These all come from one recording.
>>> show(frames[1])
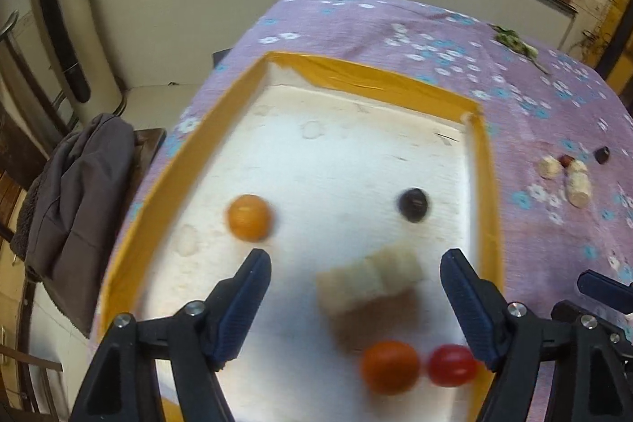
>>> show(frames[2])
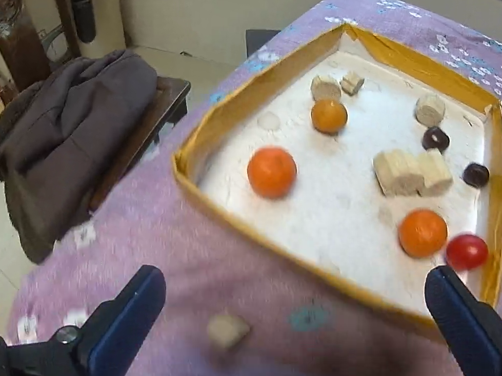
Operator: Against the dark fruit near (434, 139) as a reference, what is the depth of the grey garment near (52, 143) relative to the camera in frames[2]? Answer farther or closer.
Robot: Farther
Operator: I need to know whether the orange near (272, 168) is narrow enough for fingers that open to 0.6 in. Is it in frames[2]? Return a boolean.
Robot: False
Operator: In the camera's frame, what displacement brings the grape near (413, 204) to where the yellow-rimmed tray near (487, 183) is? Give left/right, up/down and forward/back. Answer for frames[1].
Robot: Right 2.5 in, up 0.6 in and forward 0.1 in
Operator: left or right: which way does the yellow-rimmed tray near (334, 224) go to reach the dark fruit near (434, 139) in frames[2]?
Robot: Right
